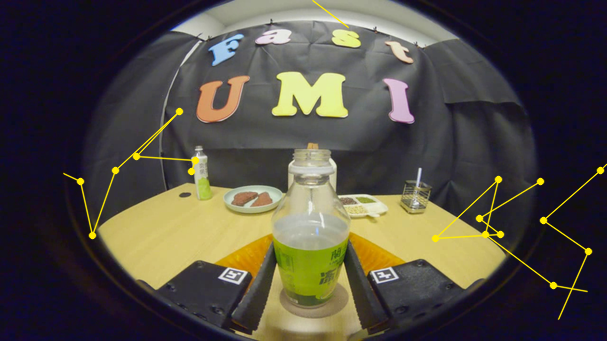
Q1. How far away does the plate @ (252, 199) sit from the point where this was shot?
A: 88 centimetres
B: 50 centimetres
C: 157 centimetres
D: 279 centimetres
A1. B

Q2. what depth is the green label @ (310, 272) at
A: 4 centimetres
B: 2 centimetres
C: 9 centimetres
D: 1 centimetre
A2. C

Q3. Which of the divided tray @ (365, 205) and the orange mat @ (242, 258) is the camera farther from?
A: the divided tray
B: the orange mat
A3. A

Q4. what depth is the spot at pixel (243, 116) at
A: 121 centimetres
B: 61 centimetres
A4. B

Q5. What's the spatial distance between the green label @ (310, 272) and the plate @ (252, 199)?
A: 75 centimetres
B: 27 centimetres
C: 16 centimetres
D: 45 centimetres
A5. D

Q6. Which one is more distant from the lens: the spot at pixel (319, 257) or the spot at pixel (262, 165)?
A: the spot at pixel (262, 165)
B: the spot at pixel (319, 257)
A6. A

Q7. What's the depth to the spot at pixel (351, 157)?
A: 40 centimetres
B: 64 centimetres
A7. B

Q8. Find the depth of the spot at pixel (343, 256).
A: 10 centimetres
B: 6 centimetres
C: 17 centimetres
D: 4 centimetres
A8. A

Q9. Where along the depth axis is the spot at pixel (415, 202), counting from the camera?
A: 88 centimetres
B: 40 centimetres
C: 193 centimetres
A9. B

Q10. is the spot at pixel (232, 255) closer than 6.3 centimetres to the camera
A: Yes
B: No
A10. B

